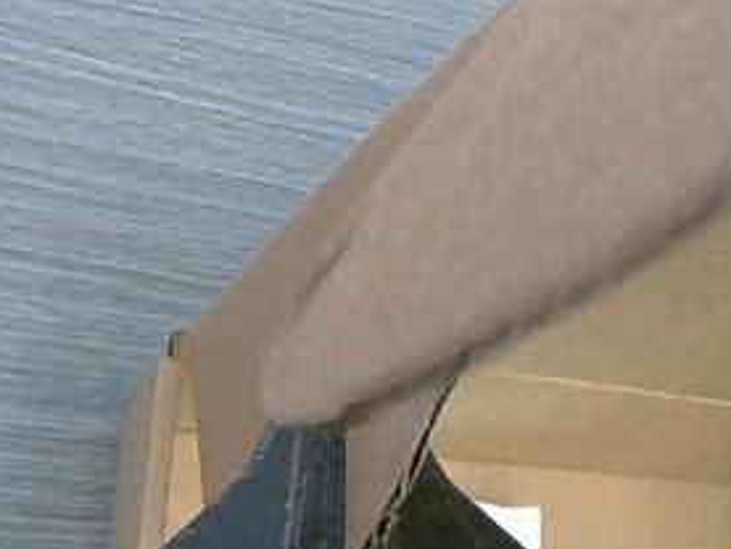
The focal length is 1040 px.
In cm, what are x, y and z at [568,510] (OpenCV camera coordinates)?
(6.3, 7.4, 32.0)

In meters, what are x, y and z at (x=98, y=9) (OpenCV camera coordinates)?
(-0.086, -0.085, 0.336)

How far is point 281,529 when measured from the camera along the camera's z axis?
94mm

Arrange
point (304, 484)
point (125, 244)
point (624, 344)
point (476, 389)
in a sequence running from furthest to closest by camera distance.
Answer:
point (125, 244) → point (476, 389) → point (624, 344) → point (304, 484)

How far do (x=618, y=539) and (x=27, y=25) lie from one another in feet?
0.804

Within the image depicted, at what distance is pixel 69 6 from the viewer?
332mm

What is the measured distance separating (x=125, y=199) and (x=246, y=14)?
0.278 ft

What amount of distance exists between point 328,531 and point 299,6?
0.295m

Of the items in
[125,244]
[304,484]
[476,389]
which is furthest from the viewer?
[125,244]

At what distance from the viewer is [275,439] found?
0.123m

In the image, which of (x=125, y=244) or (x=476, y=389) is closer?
(x=476, y=389)

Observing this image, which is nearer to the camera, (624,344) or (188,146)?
(624,344)

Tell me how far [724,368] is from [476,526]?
0.533 feet

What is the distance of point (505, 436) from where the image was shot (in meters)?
0.292

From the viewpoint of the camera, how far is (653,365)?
237 millimetres

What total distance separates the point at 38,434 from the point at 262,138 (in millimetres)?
120

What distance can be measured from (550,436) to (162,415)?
11.6 centimetres

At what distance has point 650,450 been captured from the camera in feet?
1.003

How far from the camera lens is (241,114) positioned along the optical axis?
1.119 ft

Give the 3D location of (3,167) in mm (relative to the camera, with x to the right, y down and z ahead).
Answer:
(-105, -31, 304)

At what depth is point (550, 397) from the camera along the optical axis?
26.0cm

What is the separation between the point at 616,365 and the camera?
237mm

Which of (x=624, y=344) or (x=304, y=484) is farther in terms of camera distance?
(x=624, y=344)
